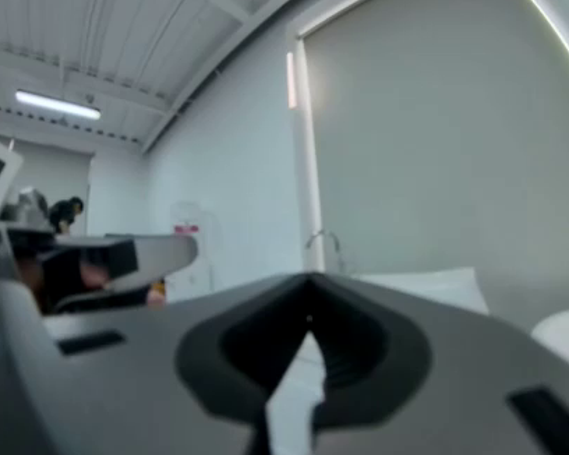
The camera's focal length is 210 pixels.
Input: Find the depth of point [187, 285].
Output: 1.58 m
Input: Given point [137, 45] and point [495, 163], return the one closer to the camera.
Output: point [495, 163]
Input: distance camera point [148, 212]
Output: 3.47 m
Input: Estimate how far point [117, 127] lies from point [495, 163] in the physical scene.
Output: 4.84 m
